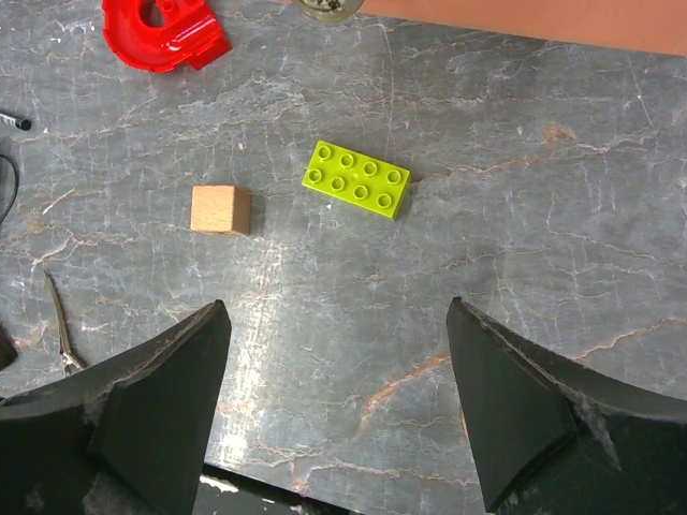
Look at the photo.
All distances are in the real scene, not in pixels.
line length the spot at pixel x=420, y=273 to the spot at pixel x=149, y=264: 19.7cm
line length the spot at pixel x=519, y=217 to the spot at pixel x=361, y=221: 10.1cm
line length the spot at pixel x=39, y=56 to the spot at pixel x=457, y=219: 35.8cm
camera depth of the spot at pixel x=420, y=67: 31.3cm
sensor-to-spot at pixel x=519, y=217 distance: 29.4cm
